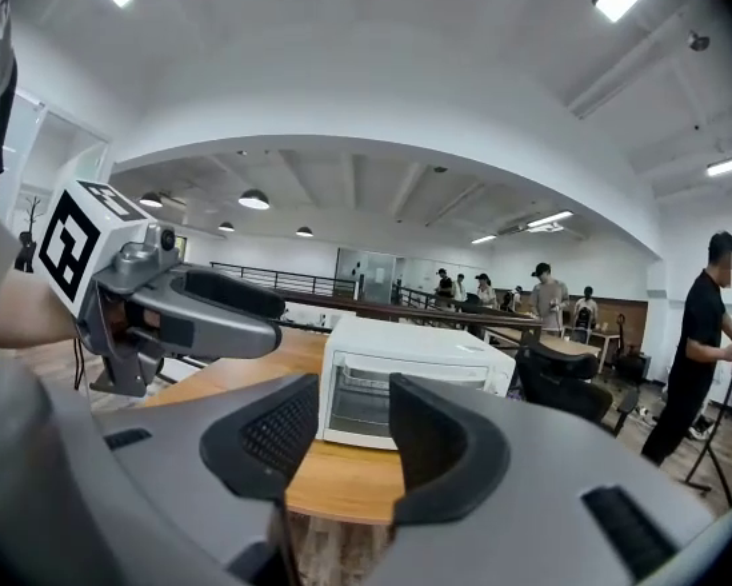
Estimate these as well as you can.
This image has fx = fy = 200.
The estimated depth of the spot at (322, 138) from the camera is 46.5 in.
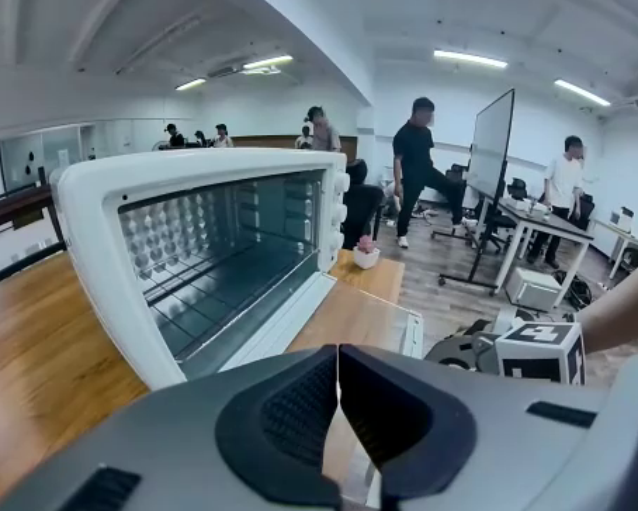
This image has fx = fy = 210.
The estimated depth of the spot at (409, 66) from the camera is 119.1 in.
